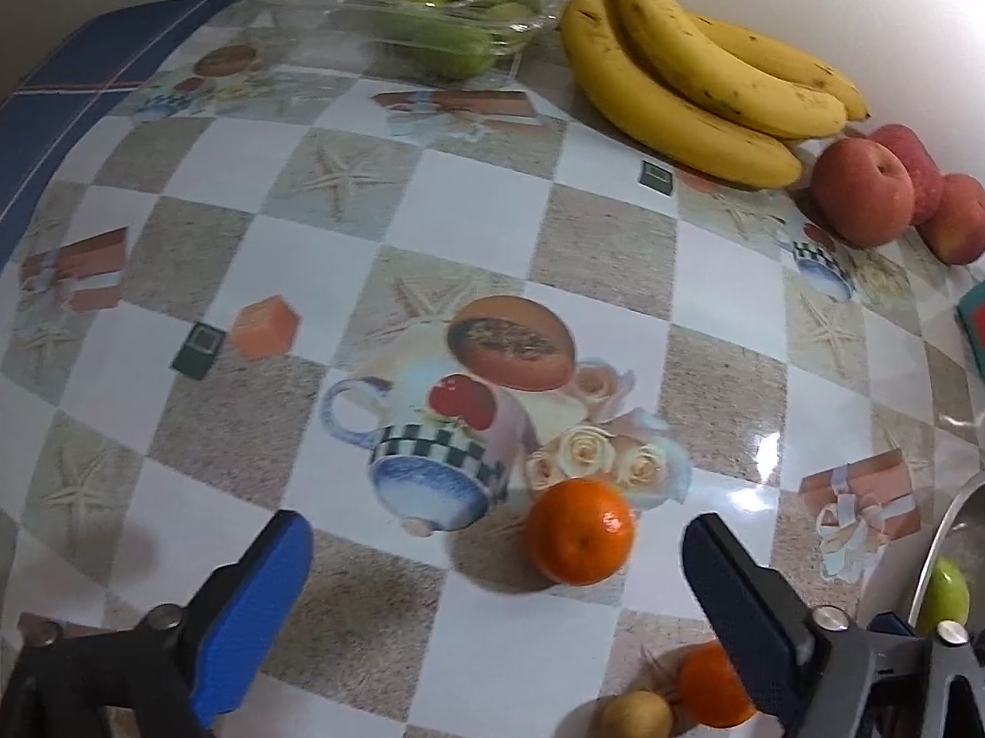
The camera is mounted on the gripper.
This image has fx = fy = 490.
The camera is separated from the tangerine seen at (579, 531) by 14.8 centimeters.
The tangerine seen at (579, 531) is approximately 3.8 centimeters in width.
